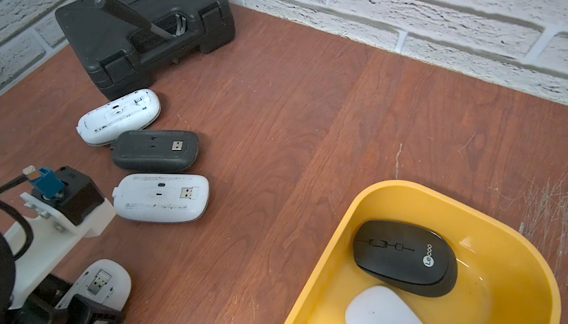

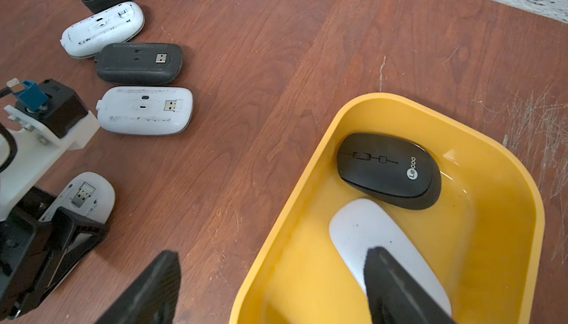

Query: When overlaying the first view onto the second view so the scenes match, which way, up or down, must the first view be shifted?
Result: up
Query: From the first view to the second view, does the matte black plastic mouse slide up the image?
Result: yes
